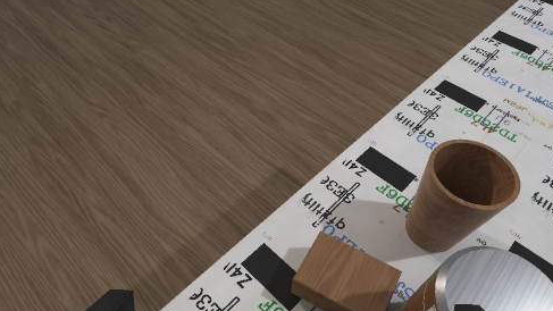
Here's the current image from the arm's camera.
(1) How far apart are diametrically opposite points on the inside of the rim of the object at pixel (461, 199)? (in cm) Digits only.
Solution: 6.0
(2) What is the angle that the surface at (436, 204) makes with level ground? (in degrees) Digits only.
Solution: 84
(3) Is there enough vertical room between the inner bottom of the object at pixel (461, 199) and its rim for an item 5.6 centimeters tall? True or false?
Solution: True.
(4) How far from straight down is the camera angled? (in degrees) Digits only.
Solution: 40
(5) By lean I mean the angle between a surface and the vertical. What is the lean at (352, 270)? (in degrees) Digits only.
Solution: 90
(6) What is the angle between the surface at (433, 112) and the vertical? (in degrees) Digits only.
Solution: 90
